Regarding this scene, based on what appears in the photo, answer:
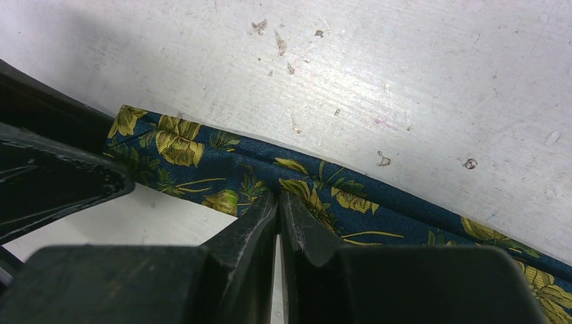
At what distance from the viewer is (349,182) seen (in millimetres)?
140

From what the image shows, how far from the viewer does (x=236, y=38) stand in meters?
0.160

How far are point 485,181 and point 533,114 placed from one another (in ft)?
0.111

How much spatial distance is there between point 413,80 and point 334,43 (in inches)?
1.65

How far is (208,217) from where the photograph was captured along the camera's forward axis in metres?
0.169

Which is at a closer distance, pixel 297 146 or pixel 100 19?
pixel 297 146

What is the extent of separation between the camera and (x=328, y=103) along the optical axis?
14.8cm

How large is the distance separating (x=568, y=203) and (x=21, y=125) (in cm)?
25.7

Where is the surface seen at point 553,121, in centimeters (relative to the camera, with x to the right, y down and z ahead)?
(11.4, -1.7, 12.2)

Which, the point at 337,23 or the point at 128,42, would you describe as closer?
the point at 337,23

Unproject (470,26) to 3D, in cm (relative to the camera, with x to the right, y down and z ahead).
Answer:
(8.3, -6.0, 12.9)

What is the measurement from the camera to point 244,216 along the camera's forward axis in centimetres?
10.5

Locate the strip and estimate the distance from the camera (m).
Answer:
(351, 196), 0.135 m

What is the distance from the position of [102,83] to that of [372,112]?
0.168 meters

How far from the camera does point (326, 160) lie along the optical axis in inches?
5.78

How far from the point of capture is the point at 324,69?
14.8 centimetres

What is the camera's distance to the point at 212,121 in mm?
166
